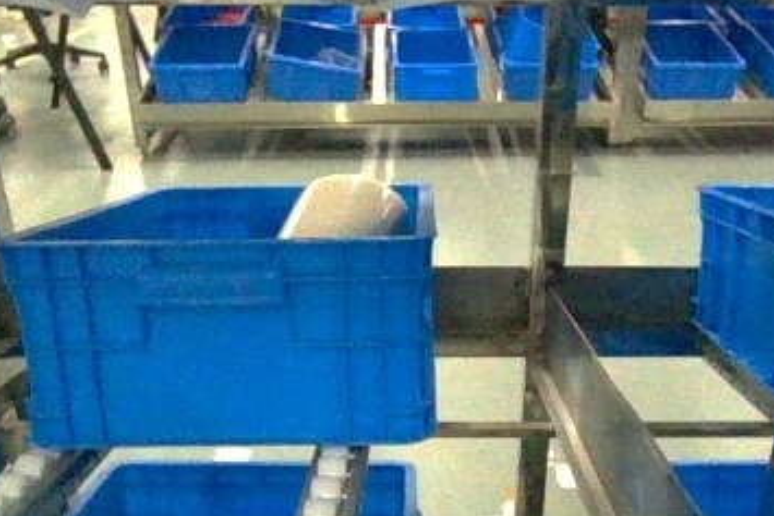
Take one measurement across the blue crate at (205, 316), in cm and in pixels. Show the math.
Physical size ≈ 29.9 cm
Edges: (23, 319), (431, 313)
Size in the image = √((431 - 23)² + (319 - 313)²) = 408 px
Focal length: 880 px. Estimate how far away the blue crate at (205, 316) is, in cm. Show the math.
Distance = focal length × physical size / size in the image = 880 × 29.9 / 408 = 64.5 cm
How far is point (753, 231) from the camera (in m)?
0.868
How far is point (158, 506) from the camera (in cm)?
120.2
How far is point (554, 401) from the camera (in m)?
0.900
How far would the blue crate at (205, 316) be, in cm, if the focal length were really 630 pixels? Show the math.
Distance = focal length × physical size / size in the image = 630 × 29.9 / 408 = 46.2 cm
